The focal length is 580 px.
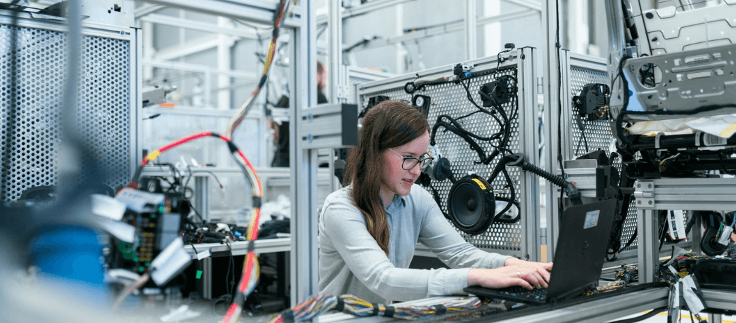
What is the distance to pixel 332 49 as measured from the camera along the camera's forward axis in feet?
7.50

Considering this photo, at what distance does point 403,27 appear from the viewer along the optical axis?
5781mm

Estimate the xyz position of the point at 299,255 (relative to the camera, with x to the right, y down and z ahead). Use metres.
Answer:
(-0.10, 0.14, 0.86)

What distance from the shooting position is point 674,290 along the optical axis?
123cm

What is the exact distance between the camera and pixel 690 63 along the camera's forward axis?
1.13 meters

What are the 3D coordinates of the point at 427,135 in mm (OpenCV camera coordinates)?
(142, -63, 1381)

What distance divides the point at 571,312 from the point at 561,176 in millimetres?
527

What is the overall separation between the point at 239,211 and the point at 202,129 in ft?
2.70

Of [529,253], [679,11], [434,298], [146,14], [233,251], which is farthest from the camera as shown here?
[146,14]

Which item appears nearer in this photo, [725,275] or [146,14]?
[725,275]

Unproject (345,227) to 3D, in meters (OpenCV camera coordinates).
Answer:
(-0.05, 0.14, 1.20)

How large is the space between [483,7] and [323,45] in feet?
4.93

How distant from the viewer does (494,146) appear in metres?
1.63

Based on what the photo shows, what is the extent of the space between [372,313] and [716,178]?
0.82 meters

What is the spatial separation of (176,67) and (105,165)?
4227 mm

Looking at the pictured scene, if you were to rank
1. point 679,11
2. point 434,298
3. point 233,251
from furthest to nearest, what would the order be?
1. point 233,251
2. point 679,11
3. point 434,298

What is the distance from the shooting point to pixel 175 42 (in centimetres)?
912

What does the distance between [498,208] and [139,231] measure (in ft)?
3.83

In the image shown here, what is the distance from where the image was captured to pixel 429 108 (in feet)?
6.08

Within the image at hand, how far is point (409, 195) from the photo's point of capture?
150 centimetres

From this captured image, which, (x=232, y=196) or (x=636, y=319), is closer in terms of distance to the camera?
(x=636, y=319)

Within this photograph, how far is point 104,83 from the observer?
5.27 feet
